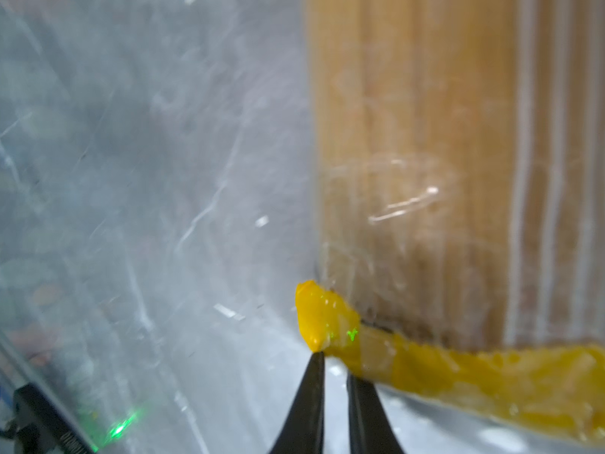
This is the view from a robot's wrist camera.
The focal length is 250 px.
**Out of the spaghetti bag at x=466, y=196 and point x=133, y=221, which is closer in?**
the spaghetti bag at x=466, y=196

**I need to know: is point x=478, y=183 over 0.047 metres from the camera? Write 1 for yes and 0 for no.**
1

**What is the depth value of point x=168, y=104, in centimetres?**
14.2 centimetres

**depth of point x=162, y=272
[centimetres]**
16.3 centimetres

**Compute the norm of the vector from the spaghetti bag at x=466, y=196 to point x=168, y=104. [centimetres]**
14.8 centimetres

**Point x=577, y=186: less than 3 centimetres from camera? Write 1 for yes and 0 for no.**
0

